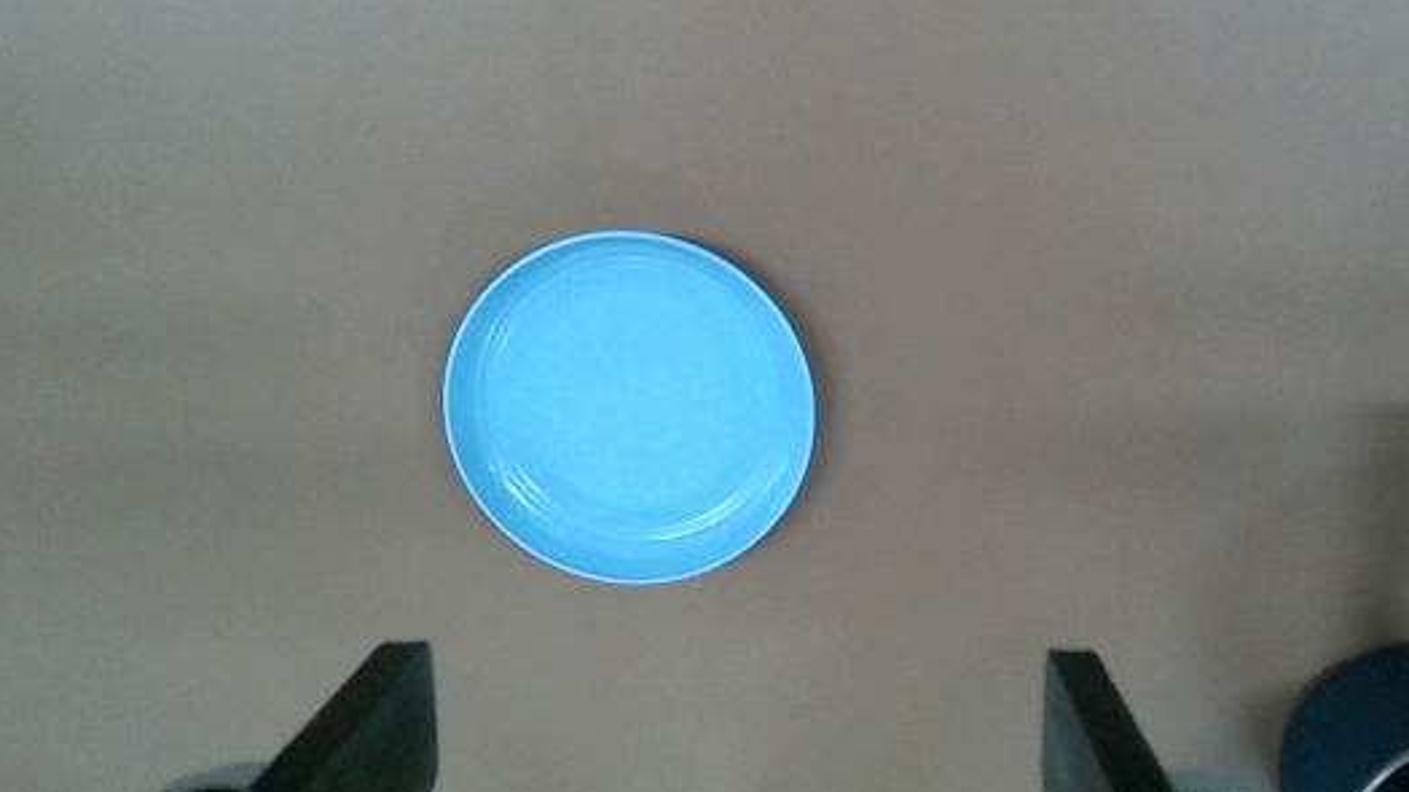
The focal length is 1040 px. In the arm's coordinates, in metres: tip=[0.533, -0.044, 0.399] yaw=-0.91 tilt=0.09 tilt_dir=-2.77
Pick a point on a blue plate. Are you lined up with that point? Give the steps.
Blue plate: at (629, 409)
Where the gripper would land: (808, 257)
Gap right in the image ≈ -0.100 m
Gap up in the image ≈ -0.083 m
Image right, in the arm's axes = (cos(yaw), sin(yaw)) = (cos(-0.91), sin(-0.91)) = (0.614, -0.790)
Image up, in the arm's axes = (-sin(yaw), cos(yaw)) = (0.790, 0.614)
Move = gap right × image right + gap up × image up = -0.100 × (0.614, -0.790) + (-0.083) × (0.790, 0.614) = (-0.127, 0.028) m
Target = tip + move = (0.533, -0.044) + (-0.127, 0.028) = (0.406, -0.016) m
Distance to move = √((-0.127)² + 0.028²) = 0.130 m
Lined up (within 0.02 m)? 0.130 ≥ 0.02, so no
